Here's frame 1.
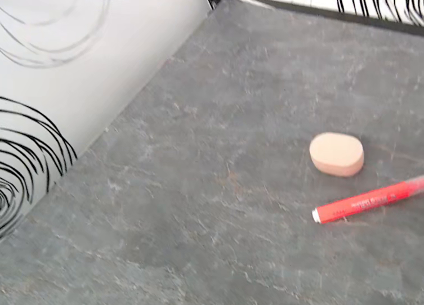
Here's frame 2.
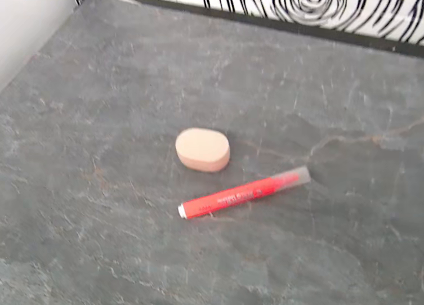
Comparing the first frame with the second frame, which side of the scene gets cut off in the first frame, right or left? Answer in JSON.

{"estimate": "right"}

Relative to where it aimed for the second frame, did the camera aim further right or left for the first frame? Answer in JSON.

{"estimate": "left"}

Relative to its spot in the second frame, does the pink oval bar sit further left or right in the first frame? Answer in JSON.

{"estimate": "right"}

